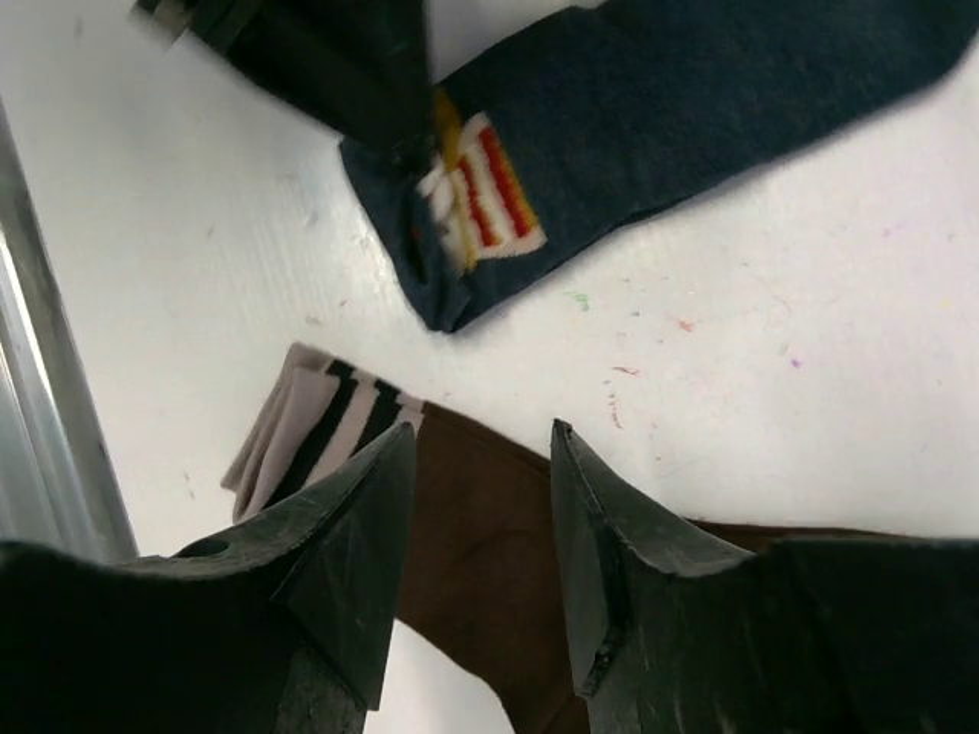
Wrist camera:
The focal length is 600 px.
Along the gripper's pointing direction, the dark navy fabric sock at column 609, row 113 lies ahead of the fingertips by 123mm.
With the gripper as reference, the dark navy fabric sock at column 609, row 113 sits to the right.
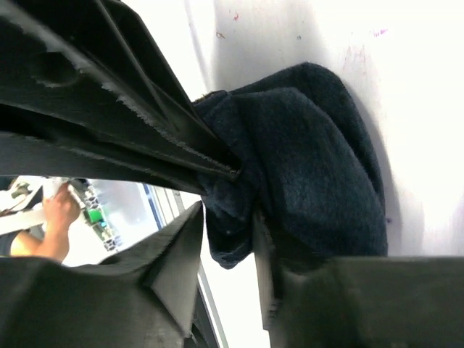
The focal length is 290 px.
With the gripper as reference, the dark navy fabric sock at column 293, row 127 sits to the right.
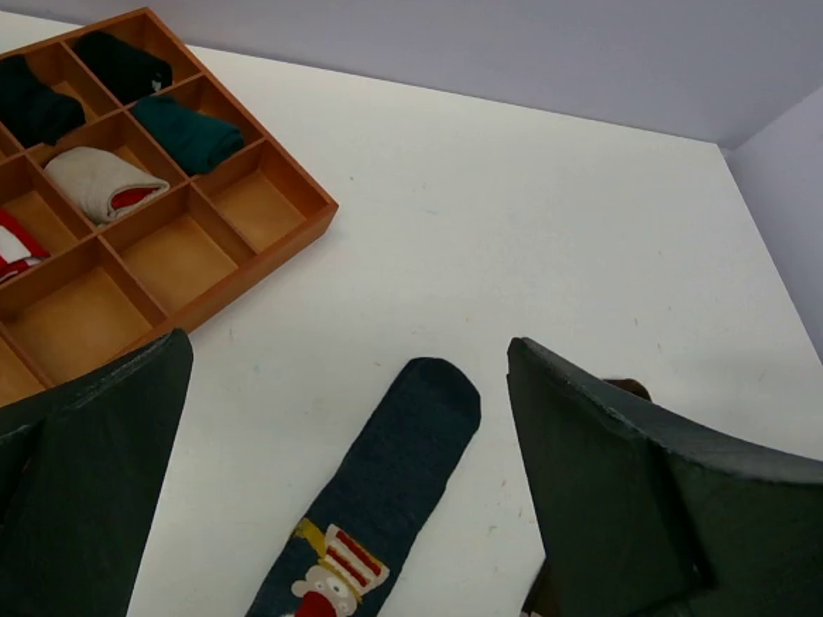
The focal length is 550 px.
With the gripper as reference, the sock at column 338, row 566 sits to the left.
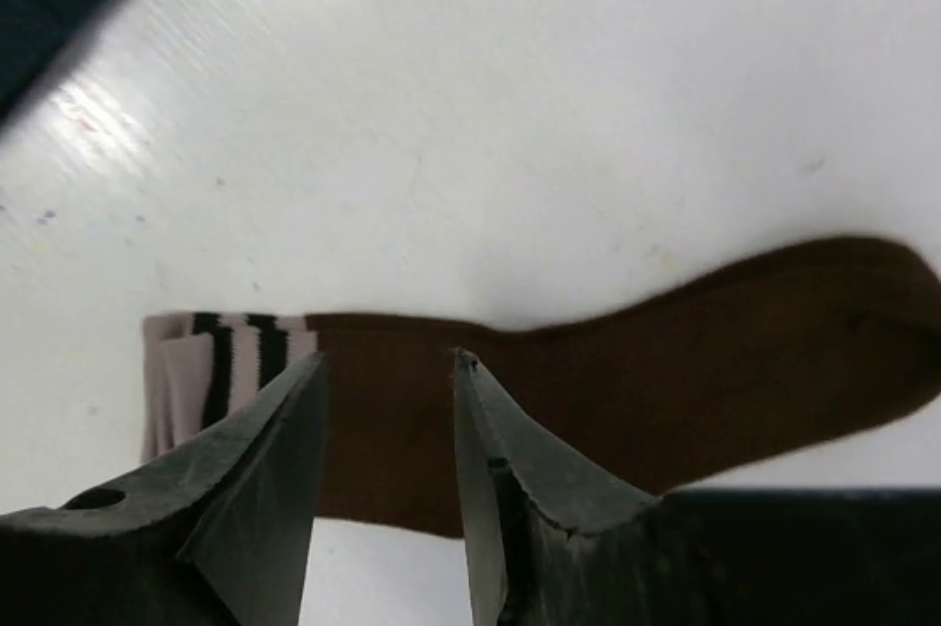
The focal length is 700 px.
With the gripper as reference, the brown sock at column 812, row 342 sits to the right.
